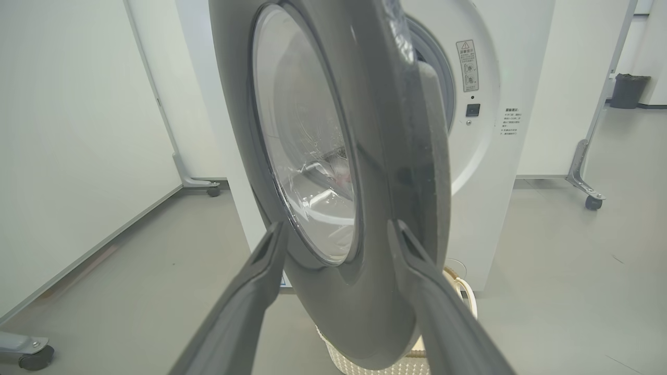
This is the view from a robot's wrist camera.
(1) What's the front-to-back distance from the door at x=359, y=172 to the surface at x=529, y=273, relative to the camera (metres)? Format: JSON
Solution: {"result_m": 0.566}
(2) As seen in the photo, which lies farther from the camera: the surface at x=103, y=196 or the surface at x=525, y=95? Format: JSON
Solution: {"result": "surface at x=103, y=196"}
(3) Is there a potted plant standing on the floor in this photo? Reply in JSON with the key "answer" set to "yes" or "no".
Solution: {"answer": "no"}
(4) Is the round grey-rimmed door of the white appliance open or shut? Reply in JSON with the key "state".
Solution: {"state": "open"}
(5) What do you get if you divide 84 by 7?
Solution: Dividing 84 by 7 gives 12.
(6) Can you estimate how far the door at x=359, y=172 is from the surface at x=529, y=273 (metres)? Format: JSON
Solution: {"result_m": 0.806}
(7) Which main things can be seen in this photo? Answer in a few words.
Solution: Washing machine, gripper fingers, basket, white panels on wheels, black bin
